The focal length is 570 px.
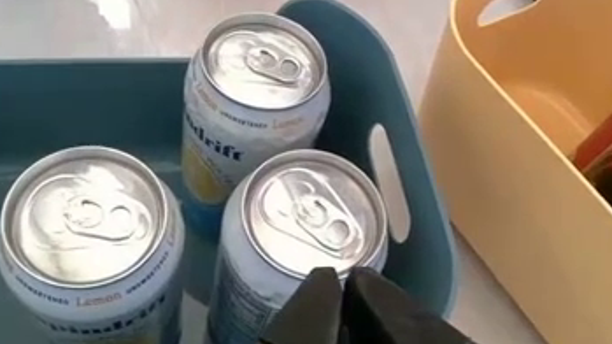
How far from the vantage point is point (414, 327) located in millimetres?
79

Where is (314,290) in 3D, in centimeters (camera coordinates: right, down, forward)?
(0.1, 2.0, 9.4)

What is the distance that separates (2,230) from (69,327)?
1.58 inches

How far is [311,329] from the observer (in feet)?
0.257

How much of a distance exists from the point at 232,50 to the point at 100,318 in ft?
0.402

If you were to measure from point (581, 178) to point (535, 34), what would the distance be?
0.577ft

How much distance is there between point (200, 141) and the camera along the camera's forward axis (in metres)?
0.252

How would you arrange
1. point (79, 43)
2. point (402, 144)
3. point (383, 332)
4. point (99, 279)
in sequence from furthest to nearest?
point (79, 43) > point (402, 144) > point (99, 279) > point (383, 332)

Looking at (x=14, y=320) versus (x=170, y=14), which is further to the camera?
(x=170, y=14)

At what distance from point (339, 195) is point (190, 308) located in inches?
5.32

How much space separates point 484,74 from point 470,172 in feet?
0.217

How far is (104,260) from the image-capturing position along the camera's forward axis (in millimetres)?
187

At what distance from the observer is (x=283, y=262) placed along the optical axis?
0.193m

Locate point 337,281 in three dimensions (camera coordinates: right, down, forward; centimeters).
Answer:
(0.5, 1.9, 9.9)

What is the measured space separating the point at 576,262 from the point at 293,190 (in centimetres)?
15.7

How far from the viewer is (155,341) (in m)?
0.240

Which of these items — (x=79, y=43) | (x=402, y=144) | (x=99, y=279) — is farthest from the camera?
(x=79, y=43)

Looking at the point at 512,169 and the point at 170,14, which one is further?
the point at 170,14

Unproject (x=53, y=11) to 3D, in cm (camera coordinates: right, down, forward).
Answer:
(-17.9, -11.3, 40.3)

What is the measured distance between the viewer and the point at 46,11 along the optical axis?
0.402 meters

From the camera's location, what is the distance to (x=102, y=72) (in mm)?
284

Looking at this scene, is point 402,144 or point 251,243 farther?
point 402,144

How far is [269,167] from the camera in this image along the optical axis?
0.212 meters
